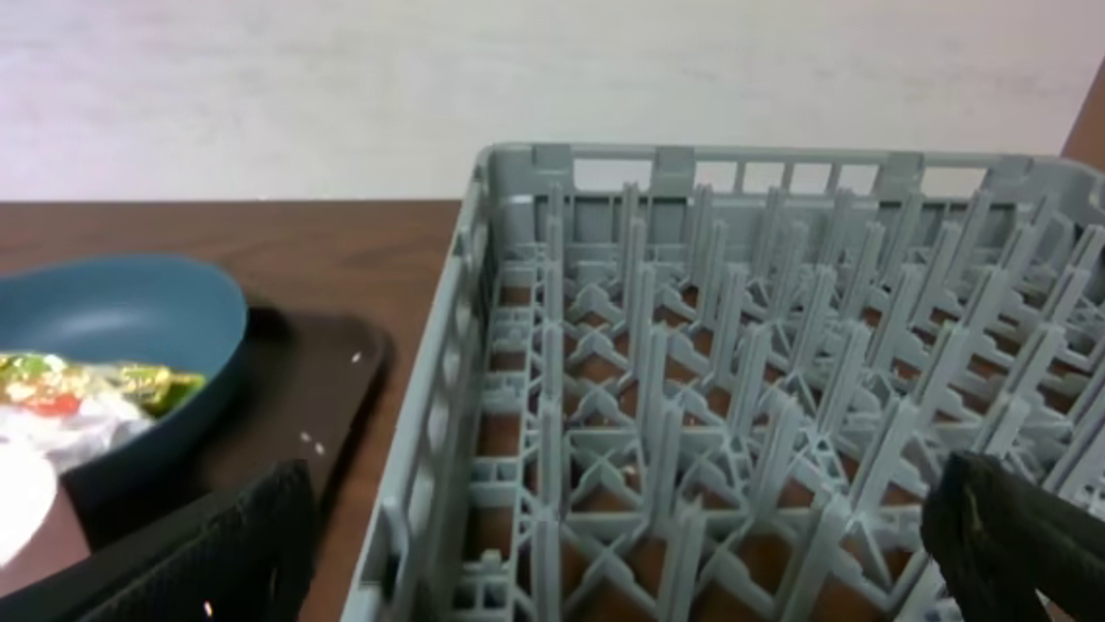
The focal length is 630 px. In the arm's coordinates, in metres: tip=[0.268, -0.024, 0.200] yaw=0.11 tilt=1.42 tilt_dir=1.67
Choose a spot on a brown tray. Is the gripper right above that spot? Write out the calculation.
Brown tray: at (313, 355)
Spot straight below the gripper: below the picture
Gap right in the picture ~ -0.198 m
Gap up in the picture ~ 0.260 m
Picture right, in the arm's axes = (cos(yaw), sin(yaw)) = (cos(0.11), sin(0.11)) = (0.994, 0.110)
Picture up, in the arm's axes = (-sin(yaw), cos(yaw)) = (-0.110, 0.994)
Move = gap right * picture right + gap up * picture up = -0.198 * (0.994, 0.110) + 0.260 * (-0.110, 0.994) = (-0.225, 0.237) m
Goal = tip + move = (0.268, -0.024) + (-0.225, 0.237) = (0.043, 0.213) m
Length of the move = sqrt((-0.225)**2 + 0.237**2) = 0.327 m
Lined up (within 0.02 m)? 0.327 >= 0.02, so no
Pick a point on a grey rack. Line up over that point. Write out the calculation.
Grey rack: at (722, 355)
Spot straight below the gripper: below the picture
Gap right in the picture ~ 0.069 m
Gap up in the picture ~ 0.242 m
Picture right, in the arm's axes = (cos(yaw), sin(yaw)) = (cos(0.11), sin(0.11)) = (0.994, 0.110)
Picture up, in the arm's axes = (-sin(yaw), cos(yaw)) = (-0.110, 0.994)
Move = gap right * picture right + gap up * picture up = 0.069 * (0.994, 0.110) + 0.242 * (-0.110, 0.994) = (0.042, 0.248) m
Goal = tip + move = (0.268, -0.024) + (0.042, 0.248) = (0.310, 0.224) m
Length of the move = sqrt(0.042**2 + 0.248**2) = 0.252 m
Lined up before the move (within 0.02 m)? 0.252 >= 0.02, so no
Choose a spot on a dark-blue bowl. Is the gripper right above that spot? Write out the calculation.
Dark-blue bowl: at (148, 309)
Spot straight below the gripper: below the picture
Gap right in the picture ~ -0.306 m
Gap up in the picture ~ 0.273 m
Picture right, in the arm's axes = (cos(yaw), sin(yaw)) = (cos(0.11), sin(0.11)) = (0.994, 0.110)
Picture up, in the arm's axes = (-sin(yaw), cos(yaw)) = (-0.110, 0.994)
Move = gap right * picture right + gap up * picture up = -0.306 * (0.994, 0.110) + 0.273 * (-0.110, 0.994) = (-0.334, 0.238) m
Goal = tip + move = (0.268, -0.024) + (-0.334, 0.238) = (-0.066, 0.214) m
Length of the move = sqrt((-0.334)**2 + 0.238**2) = 0.410 m
Lined up (within 0.02 m)? 0.410 >= 0.02, so no
